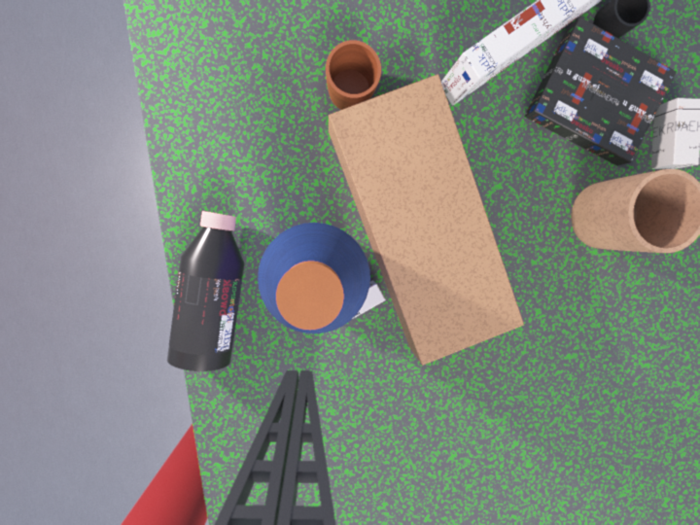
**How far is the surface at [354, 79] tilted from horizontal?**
around 0°

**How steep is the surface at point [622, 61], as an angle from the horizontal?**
around 0°

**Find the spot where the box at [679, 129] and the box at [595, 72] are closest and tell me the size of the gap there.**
around 0.008 m

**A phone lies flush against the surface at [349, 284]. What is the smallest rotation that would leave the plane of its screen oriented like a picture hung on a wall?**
around 26°

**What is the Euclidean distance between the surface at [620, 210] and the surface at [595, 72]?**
around 0.145 m

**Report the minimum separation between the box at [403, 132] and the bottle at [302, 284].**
around 0.021 m

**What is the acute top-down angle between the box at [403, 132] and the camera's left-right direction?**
around 69°

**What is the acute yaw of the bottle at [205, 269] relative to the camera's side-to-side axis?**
around 81°

